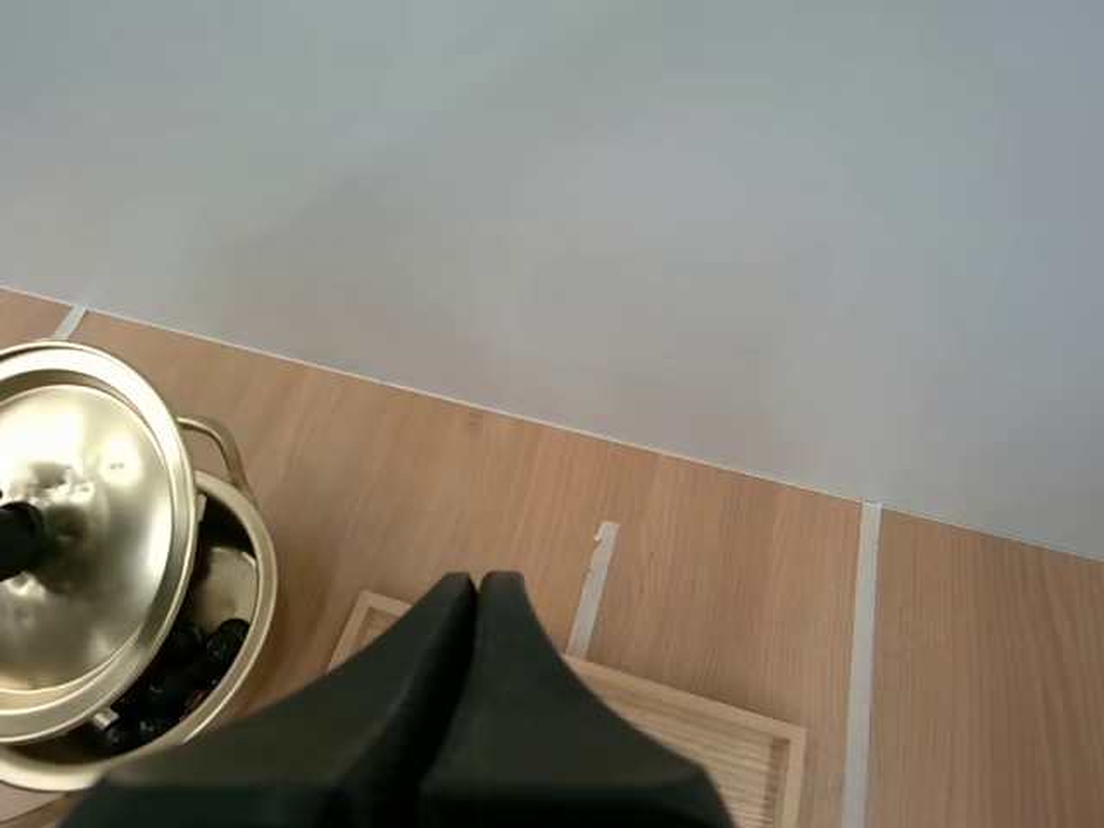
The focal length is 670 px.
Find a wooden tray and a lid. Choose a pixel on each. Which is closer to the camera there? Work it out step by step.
Wooden tray: at (752, 754), depth ≈ 36.2 cm
Lid: at (97, 482), depth ≈ 29.7 cm
Compare the depths: 29.7 < 36.2
Closer: lid
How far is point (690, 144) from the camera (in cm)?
24.5
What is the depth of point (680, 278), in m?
0.309
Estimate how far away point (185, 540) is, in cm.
28.3
